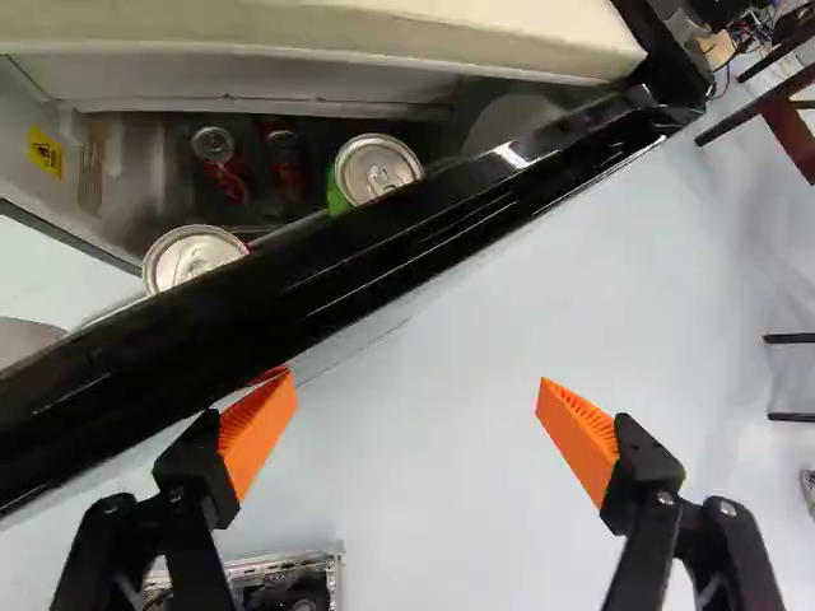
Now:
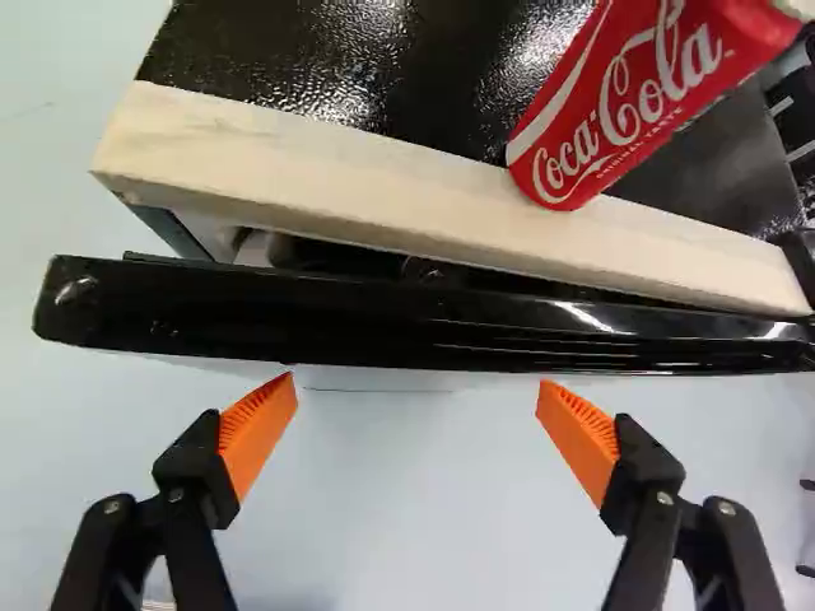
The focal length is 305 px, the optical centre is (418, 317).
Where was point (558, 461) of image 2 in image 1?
[523, 362]
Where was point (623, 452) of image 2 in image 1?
on the gripper
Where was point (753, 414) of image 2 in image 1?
[710, 282]
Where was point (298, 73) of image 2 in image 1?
out of view
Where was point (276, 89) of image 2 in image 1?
out of view
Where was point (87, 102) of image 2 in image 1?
out of view
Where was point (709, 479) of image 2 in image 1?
[673, 350]
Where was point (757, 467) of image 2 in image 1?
[718, 332]
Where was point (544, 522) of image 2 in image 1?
[518, 419]
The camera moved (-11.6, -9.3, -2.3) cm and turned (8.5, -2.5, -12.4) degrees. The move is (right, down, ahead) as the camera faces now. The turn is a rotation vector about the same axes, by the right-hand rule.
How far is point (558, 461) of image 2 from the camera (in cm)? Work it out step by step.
Match in image 1: (523, 362)
Lens distortion: small
Corrected for the turn = (523, 362) rotated by (-8.5, 2.5, 12.4) degrees = (525, 435)
Parallax in x = 525 − 558 = -33 px
Pixels from centre = 525 − 418 = 107 px
Depth = (focal length × move right − pixels from centre × move ahead) ÷ parallax = (305 × (-11.6) − 107 × (-2.3)) ÷ (-33) = (-3538 − (-246.1)) ÷ (-33) = -3291.9 ÷ (-33) = 99.8 cm
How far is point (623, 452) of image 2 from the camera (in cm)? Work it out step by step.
Match in image 1: it moves with the camera, so can't triangulate
Estimated depth ≈ 11.8 cm
